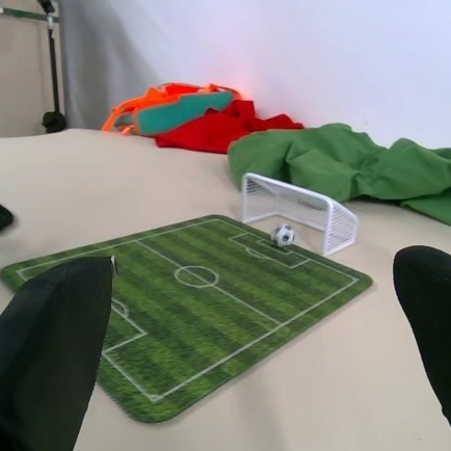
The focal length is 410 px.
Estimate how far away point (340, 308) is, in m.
0.302
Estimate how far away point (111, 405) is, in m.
0.200
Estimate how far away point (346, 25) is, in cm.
82.7
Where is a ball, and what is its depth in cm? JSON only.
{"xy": [284, 236], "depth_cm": 40.4}
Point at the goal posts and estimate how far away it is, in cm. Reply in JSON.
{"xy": [298, 208], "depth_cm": 44.7}
